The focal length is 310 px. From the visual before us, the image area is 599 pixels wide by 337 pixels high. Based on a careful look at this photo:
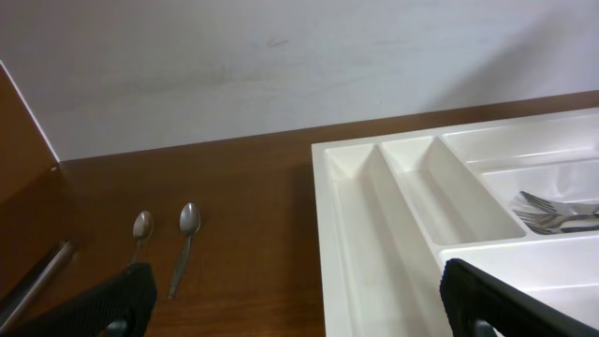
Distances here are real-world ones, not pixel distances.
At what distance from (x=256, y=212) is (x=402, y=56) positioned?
398 mm

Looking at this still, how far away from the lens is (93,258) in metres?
0.371

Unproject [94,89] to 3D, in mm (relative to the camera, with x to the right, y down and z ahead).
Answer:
(-403, -157, 590)

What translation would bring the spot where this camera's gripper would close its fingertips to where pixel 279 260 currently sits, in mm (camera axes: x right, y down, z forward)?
(-22, 65, 232)

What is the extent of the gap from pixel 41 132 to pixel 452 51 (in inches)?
33.10

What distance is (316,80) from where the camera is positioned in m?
0.583

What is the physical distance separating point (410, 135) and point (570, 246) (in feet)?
0.732

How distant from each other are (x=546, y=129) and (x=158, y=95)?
64.8 centimetres

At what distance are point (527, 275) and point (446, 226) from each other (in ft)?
0.308

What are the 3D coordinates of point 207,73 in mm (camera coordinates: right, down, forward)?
(-177, -182, 576)

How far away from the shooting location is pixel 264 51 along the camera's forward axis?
55.7 centimetres

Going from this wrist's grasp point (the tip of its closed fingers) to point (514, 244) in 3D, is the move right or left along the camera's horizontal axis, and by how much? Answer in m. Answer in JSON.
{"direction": "right", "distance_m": 0.173}

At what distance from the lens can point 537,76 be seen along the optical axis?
582 mm

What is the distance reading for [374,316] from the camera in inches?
10.09

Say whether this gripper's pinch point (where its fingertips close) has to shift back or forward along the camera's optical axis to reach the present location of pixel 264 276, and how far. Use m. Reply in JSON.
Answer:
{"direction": "forward", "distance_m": 0.216}

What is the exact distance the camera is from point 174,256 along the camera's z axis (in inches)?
13.97

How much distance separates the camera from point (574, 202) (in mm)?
331

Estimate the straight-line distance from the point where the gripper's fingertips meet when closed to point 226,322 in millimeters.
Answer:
215

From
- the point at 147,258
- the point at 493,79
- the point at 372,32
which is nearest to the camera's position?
the point at 147,258

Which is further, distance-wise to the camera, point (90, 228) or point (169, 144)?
point (169, 144)

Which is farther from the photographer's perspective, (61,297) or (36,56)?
(36,56)

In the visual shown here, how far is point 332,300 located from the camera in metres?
0.214

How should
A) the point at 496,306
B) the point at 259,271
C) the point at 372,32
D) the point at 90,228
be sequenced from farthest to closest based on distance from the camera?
1. the point at 372,32
2. the point at 90,228
3. the point at 259,271
4. the point at 496,306

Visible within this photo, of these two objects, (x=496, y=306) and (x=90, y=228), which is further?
(x=90, y=228)

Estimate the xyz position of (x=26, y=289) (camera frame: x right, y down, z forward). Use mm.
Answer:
(-292, 129, 321)

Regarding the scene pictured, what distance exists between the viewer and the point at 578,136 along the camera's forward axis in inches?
16.22

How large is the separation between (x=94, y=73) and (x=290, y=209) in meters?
0.481
